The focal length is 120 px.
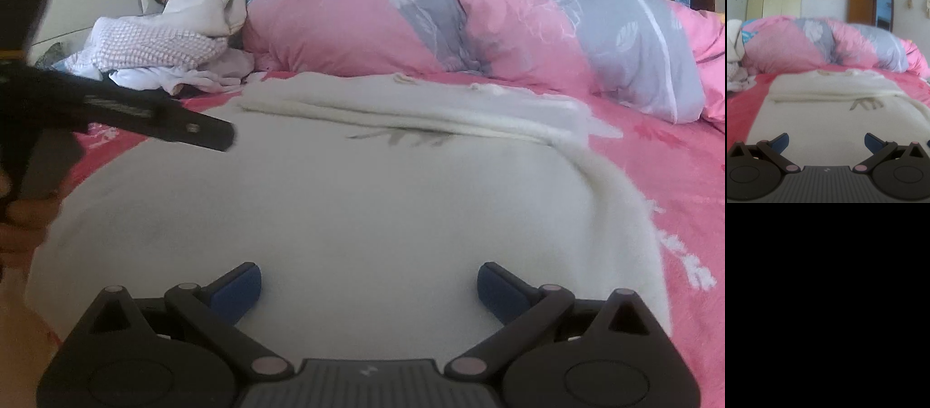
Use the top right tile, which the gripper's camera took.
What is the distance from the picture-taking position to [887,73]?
60.9 cm

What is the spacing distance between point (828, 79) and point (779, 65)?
0.769 feet

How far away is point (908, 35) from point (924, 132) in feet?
6.330

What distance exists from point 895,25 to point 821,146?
2.364 metres

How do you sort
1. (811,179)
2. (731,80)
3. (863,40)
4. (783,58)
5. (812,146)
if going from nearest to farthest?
(811,179) < (812,146) < (731,80) < (783,58) < (863,40)

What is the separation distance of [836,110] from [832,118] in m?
0.029

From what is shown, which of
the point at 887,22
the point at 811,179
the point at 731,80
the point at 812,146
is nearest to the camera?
the point at 811,179

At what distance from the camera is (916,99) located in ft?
1.172

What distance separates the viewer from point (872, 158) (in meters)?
0.068

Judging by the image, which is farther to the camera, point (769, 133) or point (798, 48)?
point (798, 48)

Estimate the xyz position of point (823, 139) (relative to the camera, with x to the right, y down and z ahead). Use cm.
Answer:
(-0.7, 6.1, 18.1)

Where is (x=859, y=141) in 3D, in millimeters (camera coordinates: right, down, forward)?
(51, 65, 181)

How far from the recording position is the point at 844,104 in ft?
0.921

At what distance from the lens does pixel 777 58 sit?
42.7 centimetres

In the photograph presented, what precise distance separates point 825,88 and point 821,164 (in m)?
0.207

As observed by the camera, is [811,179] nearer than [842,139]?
Yes

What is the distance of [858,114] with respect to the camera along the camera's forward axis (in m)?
0.247

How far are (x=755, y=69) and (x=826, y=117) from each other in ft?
1.503

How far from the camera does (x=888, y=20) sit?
184.4cm

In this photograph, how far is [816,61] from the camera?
0.525m

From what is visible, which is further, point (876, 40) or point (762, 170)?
point (876, 40)

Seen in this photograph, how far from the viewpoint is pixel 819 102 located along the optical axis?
0.924 feet

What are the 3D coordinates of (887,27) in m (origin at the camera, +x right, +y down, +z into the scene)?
(1.300, -1.654, 1.961)
